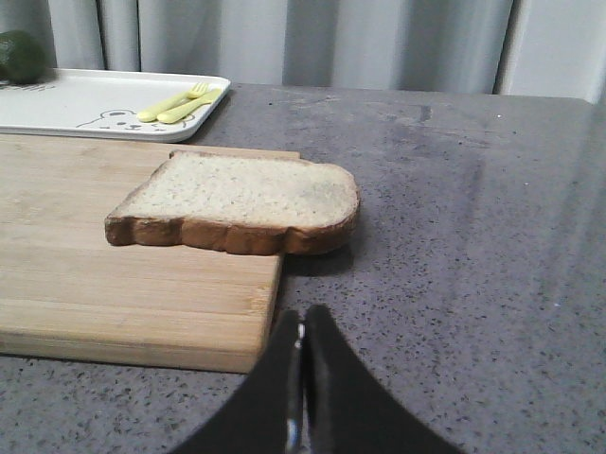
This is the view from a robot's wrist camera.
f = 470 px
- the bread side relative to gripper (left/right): left
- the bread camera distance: 28.4 centimeters
